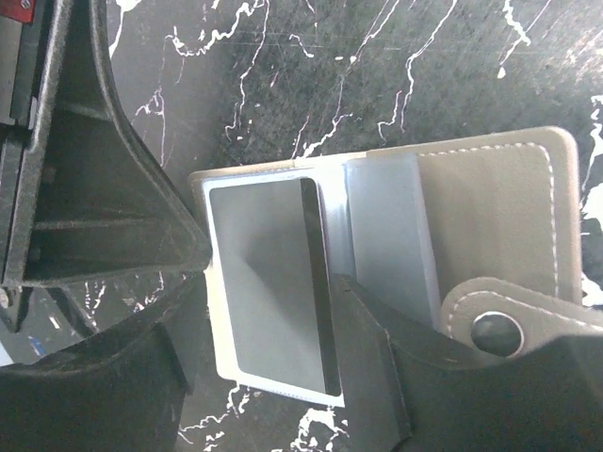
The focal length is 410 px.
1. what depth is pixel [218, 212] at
173 mm
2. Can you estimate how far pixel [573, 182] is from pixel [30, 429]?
131 mm
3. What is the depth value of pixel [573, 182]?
115 mm
